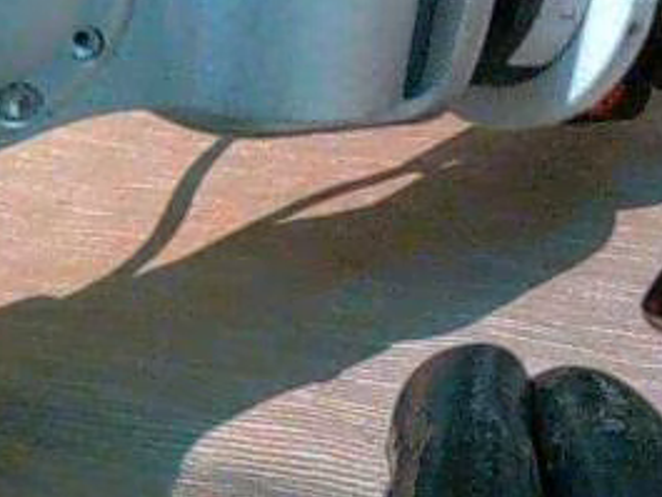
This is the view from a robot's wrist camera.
Query: Pick the nearer of the point at (478, 213) and the point at (655, 283).
Result: point at (655, 283)
Query: Is the point at (525, 216) less than 0.4 meters away from where the picture was taken? (yes/no)
Result: Yes.
Query: which is nearer, the point at (465, 28) or the point at (355, 348)
Result: point at (465, 28)
